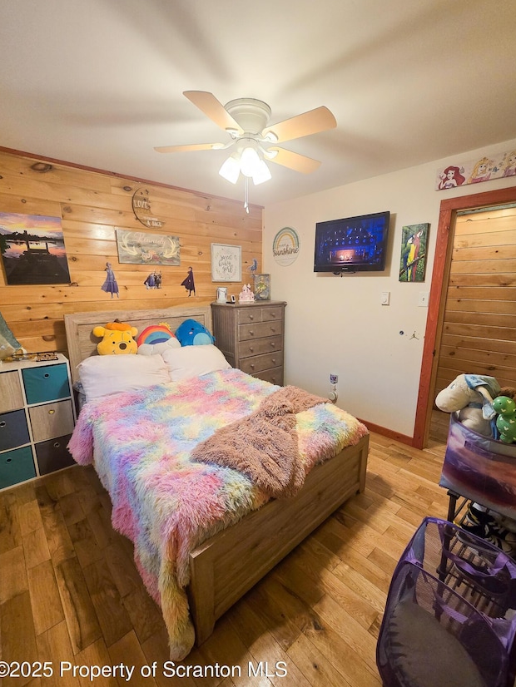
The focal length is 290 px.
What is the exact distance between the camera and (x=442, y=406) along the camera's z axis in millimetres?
1275

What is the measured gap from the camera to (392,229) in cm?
245

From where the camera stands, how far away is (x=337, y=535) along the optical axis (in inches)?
65.1

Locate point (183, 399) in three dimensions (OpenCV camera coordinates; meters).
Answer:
(-0.54, 0.41, 2.08)

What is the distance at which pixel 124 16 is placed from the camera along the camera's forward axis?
101cm

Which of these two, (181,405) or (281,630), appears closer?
(281,630)

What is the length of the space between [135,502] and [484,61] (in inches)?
93.0

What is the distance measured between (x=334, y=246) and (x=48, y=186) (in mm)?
2393

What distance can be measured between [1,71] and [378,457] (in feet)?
10.5

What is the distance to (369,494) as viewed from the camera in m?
1.98

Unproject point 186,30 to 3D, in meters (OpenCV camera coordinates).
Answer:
(-0.26, -1.14, 1.07)

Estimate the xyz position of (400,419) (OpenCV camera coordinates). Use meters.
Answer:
(1.30, 0.69, 2.61)

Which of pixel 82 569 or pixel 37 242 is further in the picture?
pixel 37 242

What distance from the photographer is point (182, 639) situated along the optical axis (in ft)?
3.42

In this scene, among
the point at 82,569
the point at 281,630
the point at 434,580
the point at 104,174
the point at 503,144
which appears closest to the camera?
the point at 434,580

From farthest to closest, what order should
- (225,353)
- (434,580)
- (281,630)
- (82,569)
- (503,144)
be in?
1. (225,353)
2. (503,144)
3. (82,569)
4. (281,630)
5. (434,580)

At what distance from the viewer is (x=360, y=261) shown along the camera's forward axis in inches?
102

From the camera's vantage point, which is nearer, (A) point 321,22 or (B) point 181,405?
(A) point 321,22

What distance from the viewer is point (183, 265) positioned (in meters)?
2.97

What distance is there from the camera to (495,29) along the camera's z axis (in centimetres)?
105

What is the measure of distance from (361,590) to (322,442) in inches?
26.6

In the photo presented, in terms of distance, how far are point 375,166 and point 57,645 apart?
10.9 ft

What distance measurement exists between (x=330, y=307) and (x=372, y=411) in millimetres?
1116
